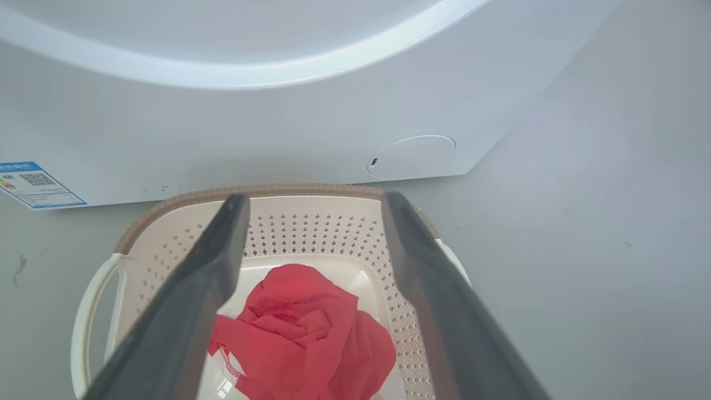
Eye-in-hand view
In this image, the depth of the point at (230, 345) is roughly 355 millimetres.
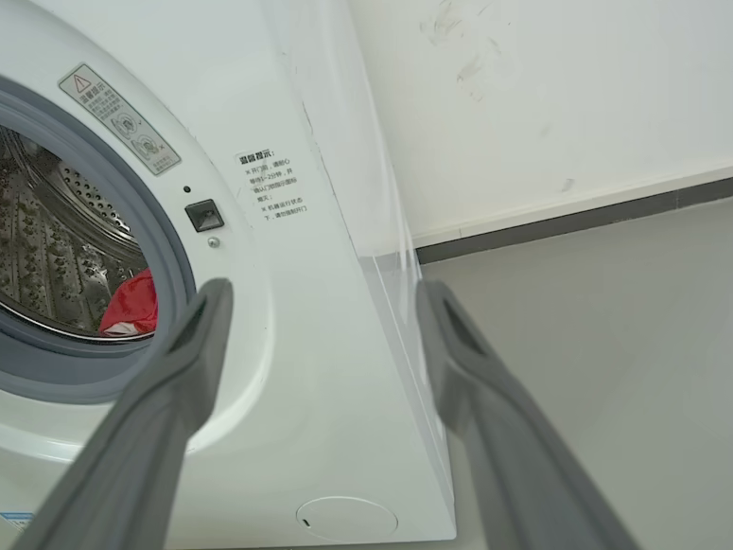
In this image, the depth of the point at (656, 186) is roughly 904 millimetres.
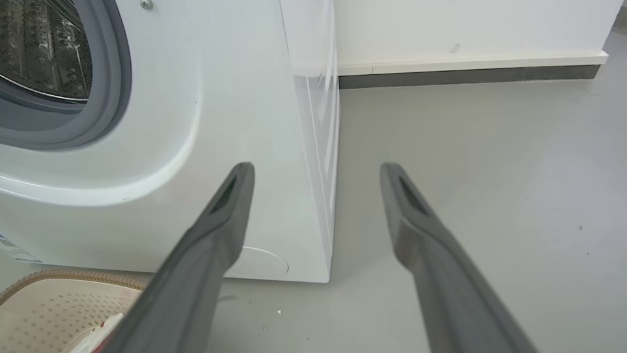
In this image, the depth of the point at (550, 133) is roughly 707 millimetres.
